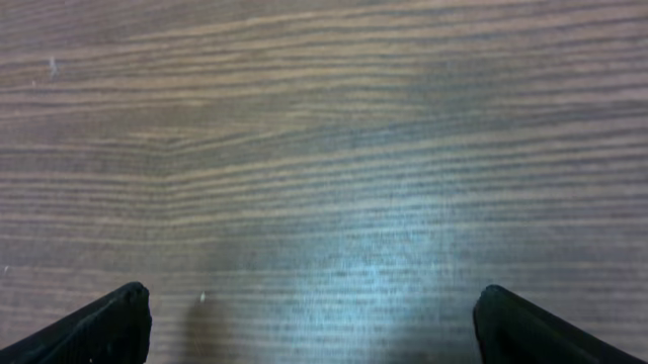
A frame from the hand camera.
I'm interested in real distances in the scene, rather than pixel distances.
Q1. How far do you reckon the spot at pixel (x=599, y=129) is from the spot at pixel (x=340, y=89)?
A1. Somewhere around 9.5 cm.

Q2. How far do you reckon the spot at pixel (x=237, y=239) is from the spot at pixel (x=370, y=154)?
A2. Somewhere around 6.0 cm.

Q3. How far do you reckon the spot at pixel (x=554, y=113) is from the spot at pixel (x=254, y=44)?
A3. Somewhere around 13.4 cm.

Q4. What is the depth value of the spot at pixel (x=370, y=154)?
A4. It's 12.7 cm away.

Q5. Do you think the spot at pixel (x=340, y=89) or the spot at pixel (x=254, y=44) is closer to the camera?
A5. The spot at pixel (x=340, y=89), I think.

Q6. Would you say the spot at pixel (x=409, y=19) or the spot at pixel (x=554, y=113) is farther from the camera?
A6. The spot at pixel (x=409, y=19).

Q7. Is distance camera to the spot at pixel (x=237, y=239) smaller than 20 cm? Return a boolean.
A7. true

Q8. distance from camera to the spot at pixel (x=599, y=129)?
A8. Estimated at 11.3 cm.

